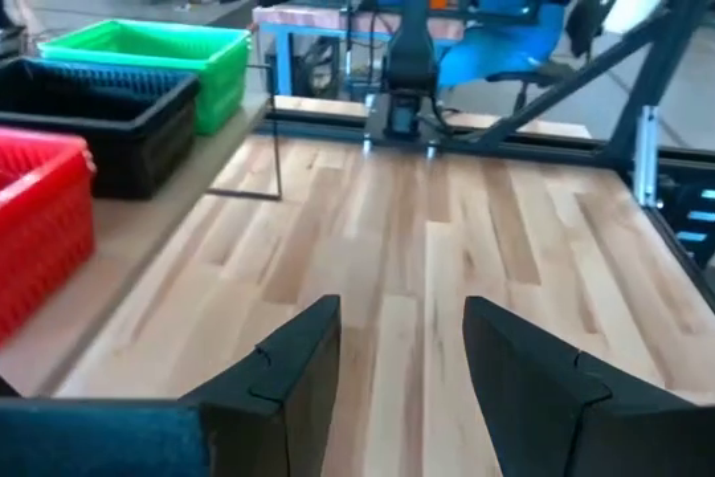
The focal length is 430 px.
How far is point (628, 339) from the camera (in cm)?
43.4
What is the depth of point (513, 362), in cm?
7.9
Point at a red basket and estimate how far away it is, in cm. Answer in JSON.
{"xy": [19, 231], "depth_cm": 19.3}
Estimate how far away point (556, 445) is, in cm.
6.6
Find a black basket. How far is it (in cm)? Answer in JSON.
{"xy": [117, 105], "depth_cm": 37.8}
